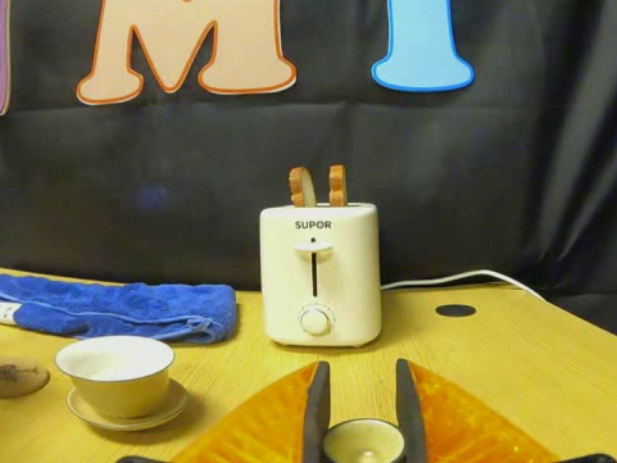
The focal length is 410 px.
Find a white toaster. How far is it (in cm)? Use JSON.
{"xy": [318, 240], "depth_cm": 41.7}
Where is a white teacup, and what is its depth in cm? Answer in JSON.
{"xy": [113, 366], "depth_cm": 24.1}
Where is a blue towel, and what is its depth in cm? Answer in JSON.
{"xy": [62, 308], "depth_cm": 40.5}
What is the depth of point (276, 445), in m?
0.082
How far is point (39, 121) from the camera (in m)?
0.573
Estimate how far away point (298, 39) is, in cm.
63.7
